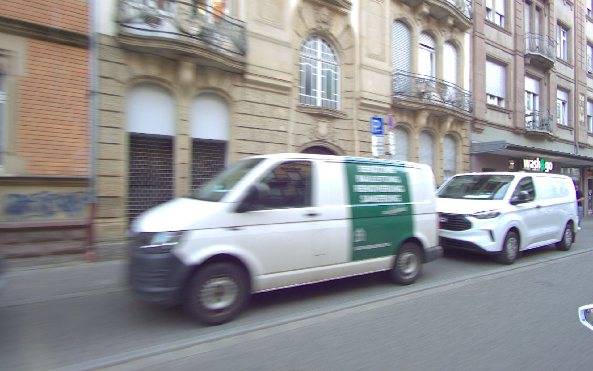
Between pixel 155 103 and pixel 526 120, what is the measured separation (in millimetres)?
17400

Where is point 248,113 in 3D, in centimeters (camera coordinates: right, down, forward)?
(-125, -177, 754)

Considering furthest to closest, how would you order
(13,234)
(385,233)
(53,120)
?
(53,120)
(13,234)
(385,233)

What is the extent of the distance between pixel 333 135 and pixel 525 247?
18.8 feet

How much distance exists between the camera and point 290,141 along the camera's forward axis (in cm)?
825

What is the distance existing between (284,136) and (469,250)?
525 cm

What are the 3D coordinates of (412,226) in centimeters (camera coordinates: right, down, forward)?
(180, 58, 480)

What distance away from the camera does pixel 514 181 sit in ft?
21.8

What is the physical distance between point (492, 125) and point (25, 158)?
625 inches

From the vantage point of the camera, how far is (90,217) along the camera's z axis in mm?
5879

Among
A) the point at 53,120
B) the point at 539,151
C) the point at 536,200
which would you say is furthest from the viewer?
the point at 539,151

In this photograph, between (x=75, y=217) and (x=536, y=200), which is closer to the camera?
(x=75, y=217)

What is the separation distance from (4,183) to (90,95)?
205 cm

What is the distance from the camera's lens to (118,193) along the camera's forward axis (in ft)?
20.2

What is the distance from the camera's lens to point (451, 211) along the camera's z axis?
256 inches

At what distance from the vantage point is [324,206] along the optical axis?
3961mm

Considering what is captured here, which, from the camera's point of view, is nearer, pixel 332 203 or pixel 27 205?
pixel 332 203

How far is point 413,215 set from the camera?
191 inches

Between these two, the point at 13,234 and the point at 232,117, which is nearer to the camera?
the point at 13,234

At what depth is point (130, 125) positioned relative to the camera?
6.48 m

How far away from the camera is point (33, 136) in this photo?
5.49 meters

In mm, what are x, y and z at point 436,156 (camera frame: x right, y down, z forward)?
(5255, -1132, 11617)

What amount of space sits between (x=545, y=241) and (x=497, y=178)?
3.26 metres
